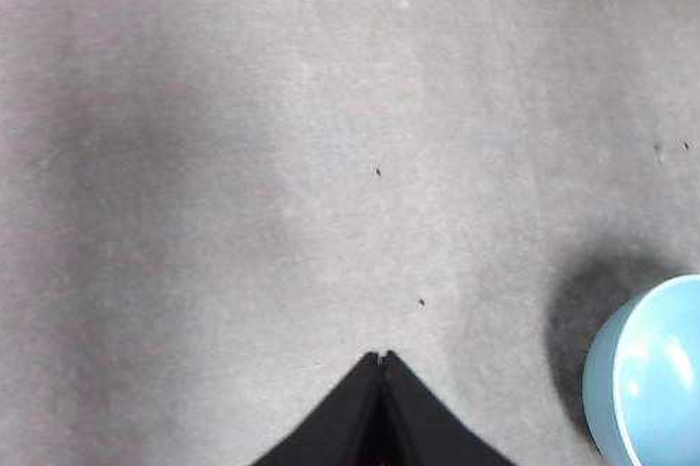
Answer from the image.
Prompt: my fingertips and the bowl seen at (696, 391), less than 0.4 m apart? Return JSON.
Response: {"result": true}

